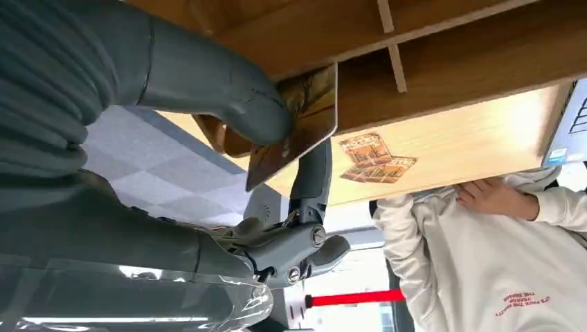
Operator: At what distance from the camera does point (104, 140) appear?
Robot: 173.2 centimeters
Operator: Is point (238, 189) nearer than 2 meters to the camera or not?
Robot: no
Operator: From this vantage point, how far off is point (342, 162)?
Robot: 45.6 centimeters
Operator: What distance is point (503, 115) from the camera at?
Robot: 35.2 centimeters
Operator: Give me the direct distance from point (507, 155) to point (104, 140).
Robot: 192.6 centimeters
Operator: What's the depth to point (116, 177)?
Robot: 214.7 centimeters
